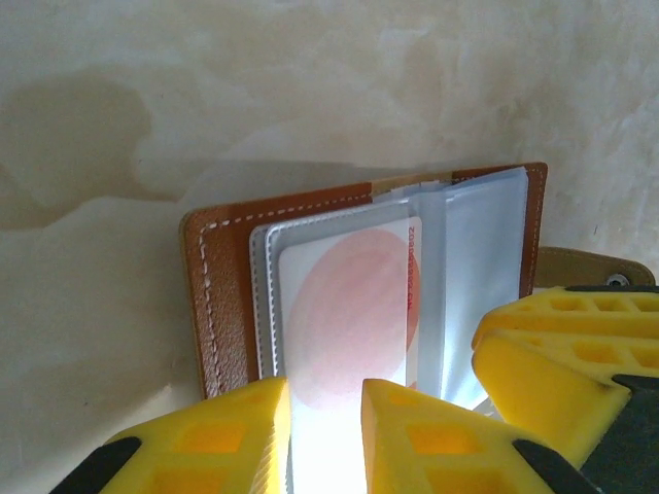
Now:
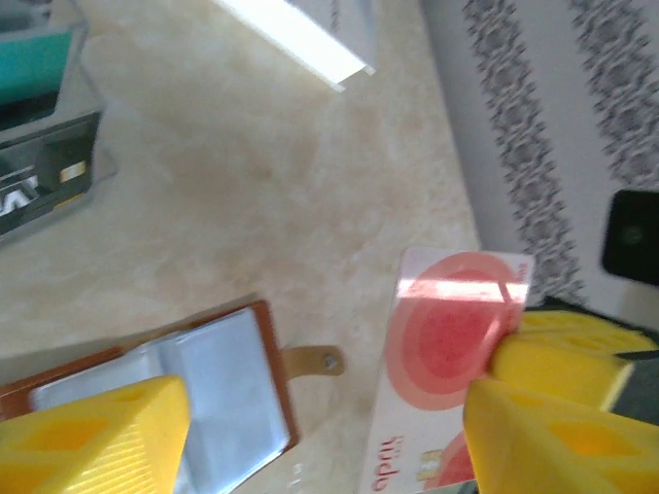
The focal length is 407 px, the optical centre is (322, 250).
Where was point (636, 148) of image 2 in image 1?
out of view
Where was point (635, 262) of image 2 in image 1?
moved
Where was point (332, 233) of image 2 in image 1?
[616, 72]
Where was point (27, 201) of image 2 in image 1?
out of view
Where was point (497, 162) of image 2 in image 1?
out of view
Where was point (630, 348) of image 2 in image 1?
out of view
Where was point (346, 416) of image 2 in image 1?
hidden
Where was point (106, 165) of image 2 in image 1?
out of view
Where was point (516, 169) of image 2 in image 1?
out of view
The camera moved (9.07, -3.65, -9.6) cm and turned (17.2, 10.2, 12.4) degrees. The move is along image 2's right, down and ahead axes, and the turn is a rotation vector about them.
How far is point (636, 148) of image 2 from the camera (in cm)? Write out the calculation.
Same point in image 1: out of view, so can't triangulate
Depth ~ 51.6 cm
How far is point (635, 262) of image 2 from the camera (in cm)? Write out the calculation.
Same point in image 1: it moved, so can't triangulate
Depth ~ 17.8 cm
